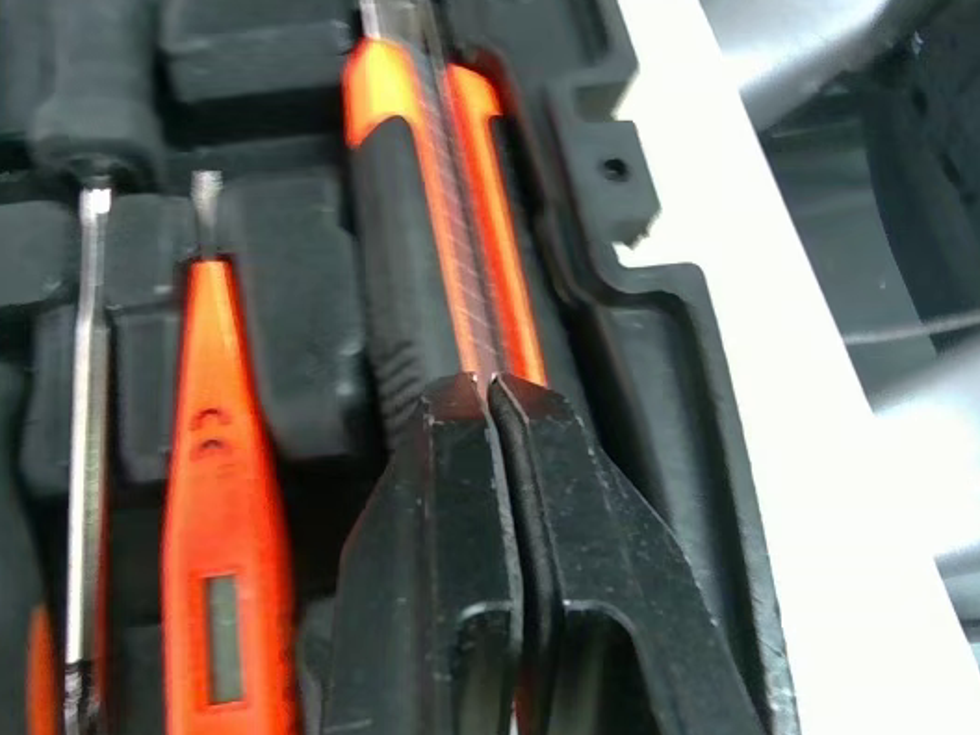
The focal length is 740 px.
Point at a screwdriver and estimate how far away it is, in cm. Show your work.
Position in the image: (225, 546)
Endpoints: (169, 489), (277, 485)
Apparent span = sqrt((277 - 169)**2 + (489 - 485)**2) = 108 px
Actual span ~ 1.6 cm
Depth = focal length * actual span / apparent span = 740 * 1.6 / 108 = 11.0 cm
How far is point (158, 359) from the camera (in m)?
0.12
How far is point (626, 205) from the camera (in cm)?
12.0
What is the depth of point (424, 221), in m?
0.12
